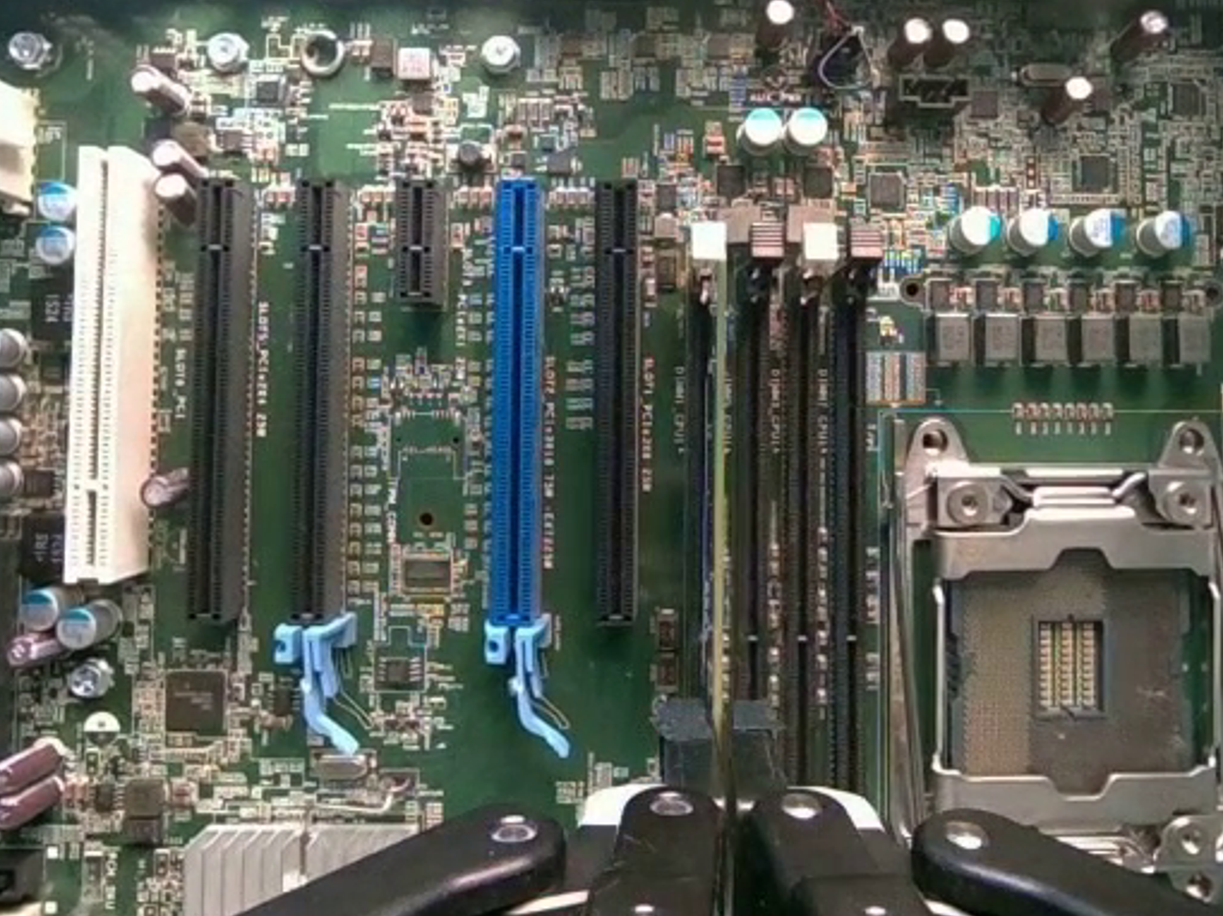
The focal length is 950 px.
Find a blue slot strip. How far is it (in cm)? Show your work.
Position in the image: (519, 413)
Opposite edges: (501, 178), (528, 729)
Size in pixels = sqrt((528 - 501)**2 + (729 - 178)**2) = 552 px
Physical size ~ 11.0 cm
Distance from the camera = focal length * physical size / size in pixels = 950 * 11.0 / 552 = 18.9 cm
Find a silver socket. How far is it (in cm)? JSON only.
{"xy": [1070, 655], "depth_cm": 19.8}
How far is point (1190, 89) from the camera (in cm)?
20.7
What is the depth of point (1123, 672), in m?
0.20
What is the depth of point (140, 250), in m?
0.19
